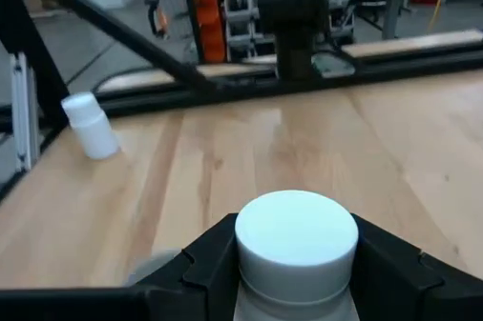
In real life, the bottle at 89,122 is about 79 millimetres long.
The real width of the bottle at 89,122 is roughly 38 millimetres.
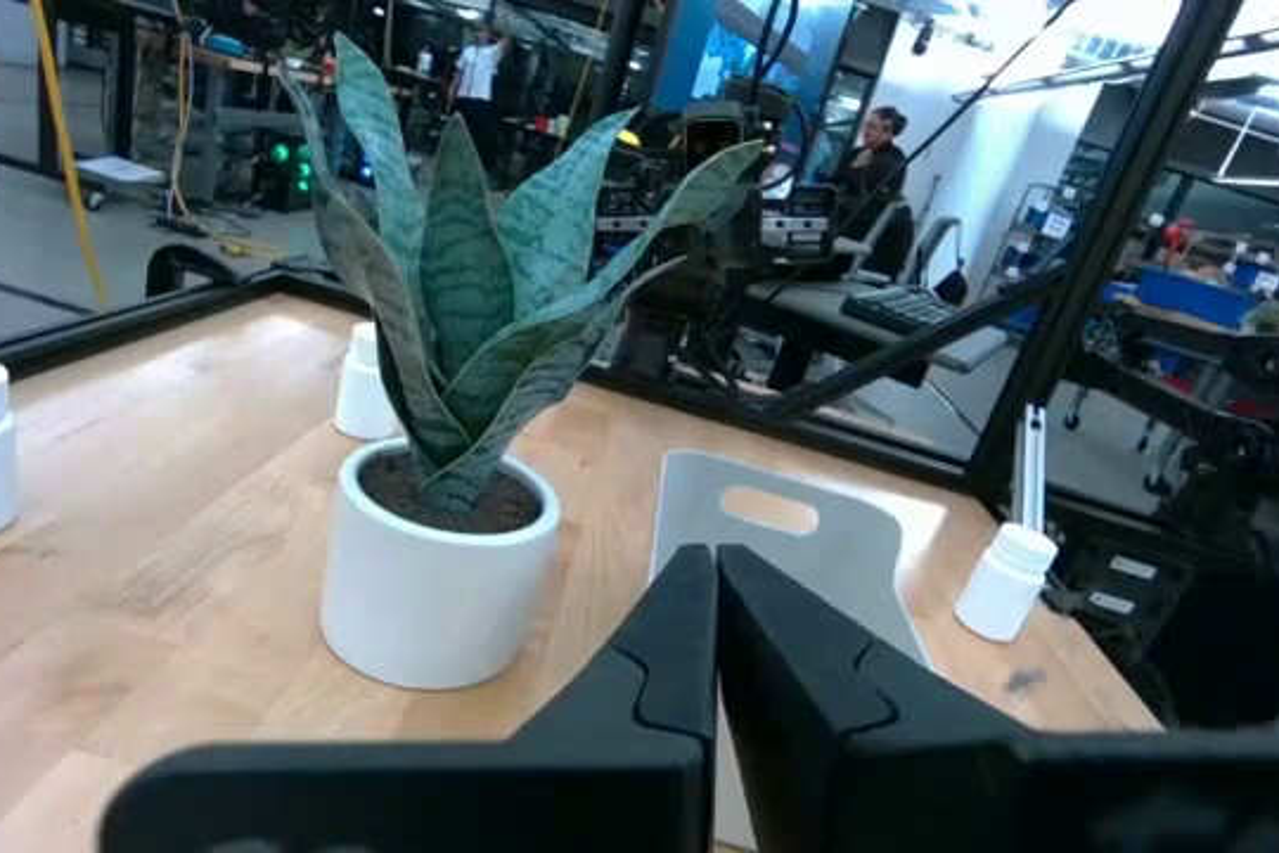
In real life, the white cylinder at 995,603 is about 77 millimetres long.
